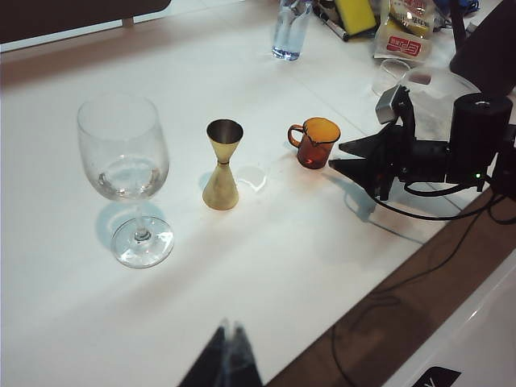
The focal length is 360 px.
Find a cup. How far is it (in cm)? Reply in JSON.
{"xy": [321, 132], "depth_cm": 57.2}
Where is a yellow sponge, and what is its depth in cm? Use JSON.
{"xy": [357, 16], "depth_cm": 85.1}
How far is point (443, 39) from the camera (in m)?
0.94
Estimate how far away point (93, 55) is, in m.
0.69
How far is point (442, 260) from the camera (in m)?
1.31
